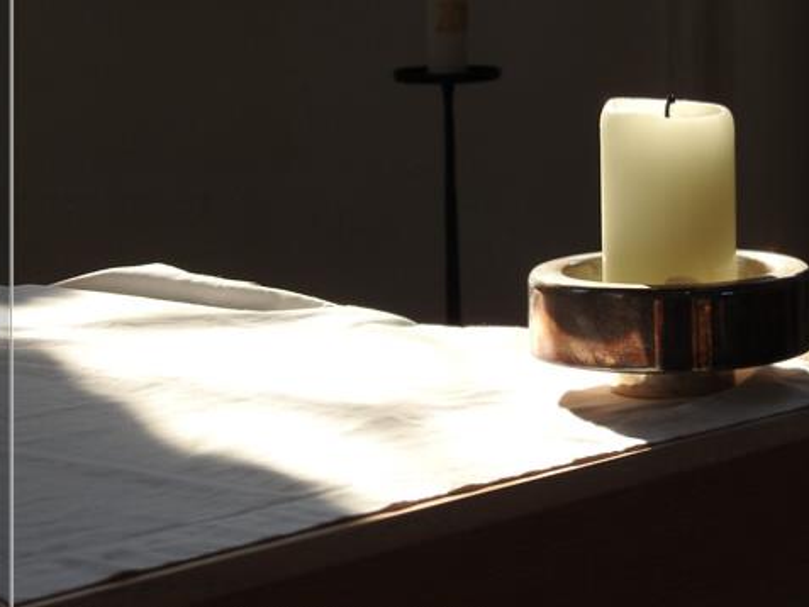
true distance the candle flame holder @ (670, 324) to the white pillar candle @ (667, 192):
0.08 m
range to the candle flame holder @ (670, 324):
1.67 m
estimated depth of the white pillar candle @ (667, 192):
1.70 m
